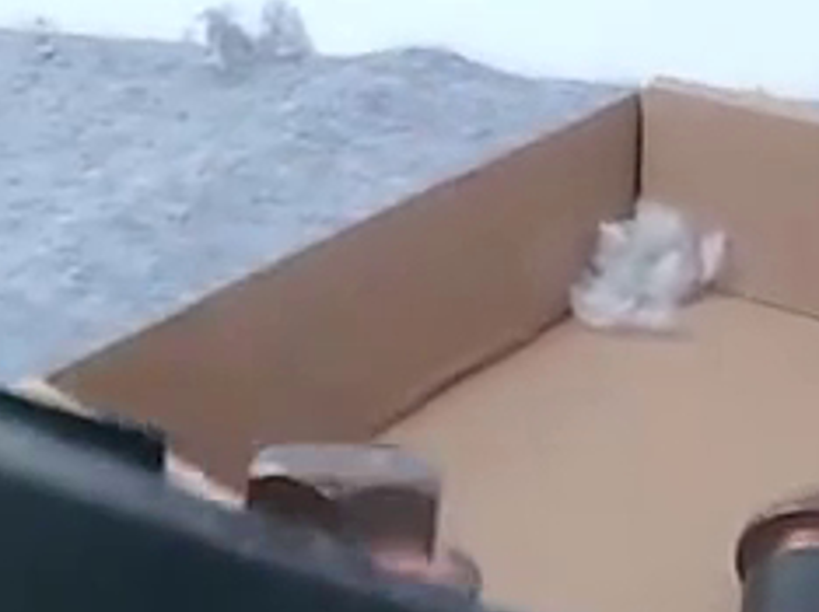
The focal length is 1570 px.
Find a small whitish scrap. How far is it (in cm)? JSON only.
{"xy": [656, 264], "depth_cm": 30.9}
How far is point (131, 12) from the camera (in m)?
0.558
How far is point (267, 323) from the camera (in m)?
0.262
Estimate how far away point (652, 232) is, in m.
0.308
